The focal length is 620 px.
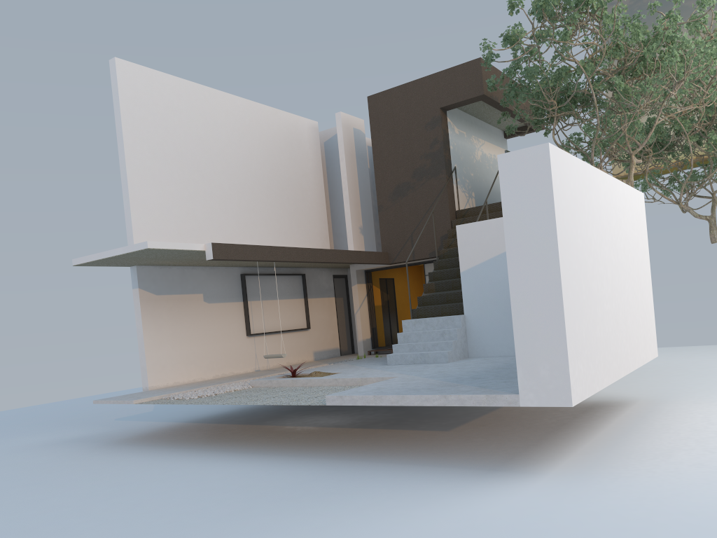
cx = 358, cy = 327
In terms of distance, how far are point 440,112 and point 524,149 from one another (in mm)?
7760

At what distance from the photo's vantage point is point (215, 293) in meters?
12.2

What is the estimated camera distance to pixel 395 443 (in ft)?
25.4

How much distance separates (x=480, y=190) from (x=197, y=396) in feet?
27.3

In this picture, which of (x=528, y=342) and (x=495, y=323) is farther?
(x=495, y=323)

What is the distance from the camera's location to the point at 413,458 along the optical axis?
22.5 feet

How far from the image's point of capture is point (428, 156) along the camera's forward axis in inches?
513

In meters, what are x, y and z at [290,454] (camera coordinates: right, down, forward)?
(-0.85, 1.58, 7.71)

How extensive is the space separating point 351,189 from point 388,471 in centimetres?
964

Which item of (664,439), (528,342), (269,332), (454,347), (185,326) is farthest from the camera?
(269,332)

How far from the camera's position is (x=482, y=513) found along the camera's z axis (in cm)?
485

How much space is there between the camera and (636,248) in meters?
8.24

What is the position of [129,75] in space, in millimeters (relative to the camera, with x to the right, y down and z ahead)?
(-4034, -4448, 10909)

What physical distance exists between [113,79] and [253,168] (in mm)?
3357

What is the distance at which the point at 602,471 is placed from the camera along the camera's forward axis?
568cm

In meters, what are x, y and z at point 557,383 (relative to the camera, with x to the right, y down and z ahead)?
(1.79, 0.51, 5.58)

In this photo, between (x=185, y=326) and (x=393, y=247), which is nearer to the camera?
(x=185, y=326)

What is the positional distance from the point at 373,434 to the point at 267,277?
5.94 metres

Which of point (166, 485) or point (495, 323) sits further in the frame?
point (495, 323)

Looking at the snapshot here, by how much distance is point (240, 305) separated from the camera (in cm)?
1269

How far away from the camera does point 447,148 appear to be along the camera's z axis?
1295 centimetres

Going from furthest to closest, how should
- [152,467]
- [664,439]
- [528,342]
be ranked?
1. [152,467]
2. [664,439]
3. [528,342]

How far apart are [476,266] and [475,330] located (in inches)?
42.3
